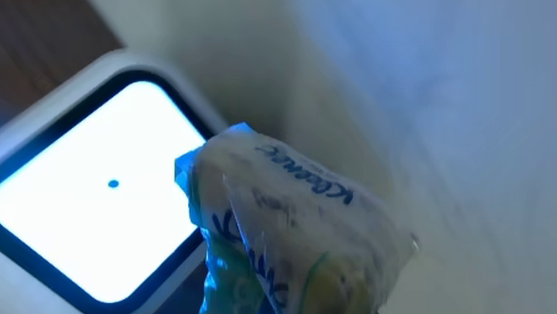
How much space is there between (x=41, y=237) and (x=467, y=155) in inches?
6.81

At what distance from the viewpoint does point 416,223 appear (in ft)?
0.694

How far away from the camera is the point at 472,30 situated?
144 mm

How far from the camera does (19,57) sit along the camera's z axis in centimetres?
21.7

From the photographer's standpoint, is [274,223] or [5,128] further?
[5,128]

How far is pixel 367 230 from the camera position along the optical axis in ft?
0.229

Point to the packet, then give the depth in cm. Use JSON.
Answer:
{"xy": [283, 251], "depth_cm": 6.8}

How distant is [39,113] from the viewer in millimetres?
145

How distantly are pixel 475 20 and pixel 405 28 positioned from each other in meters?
0.026

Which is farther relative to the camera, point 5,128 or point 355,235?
point 5,128

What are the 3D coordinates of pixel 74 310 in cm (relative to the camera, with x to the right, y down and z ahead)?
(-7.5, 5.7, 14.9)

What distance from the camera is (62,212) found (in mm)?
149

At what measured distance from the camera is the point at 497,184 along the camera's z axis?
17.2cm

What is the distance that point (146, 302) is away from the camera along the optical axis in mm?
161

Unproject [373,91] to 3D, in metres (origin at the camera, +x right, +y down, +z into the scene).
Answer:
(0.043, -0.030, 0.181)

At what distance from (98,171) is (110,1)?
0.130 meters

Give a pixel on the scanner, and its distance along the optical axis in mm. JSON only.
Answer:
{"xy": [87, 207], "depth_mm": 155}

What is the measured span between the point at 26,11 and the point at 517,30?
9.36 inches

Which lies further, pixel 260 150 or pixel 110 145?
pixel 110 145
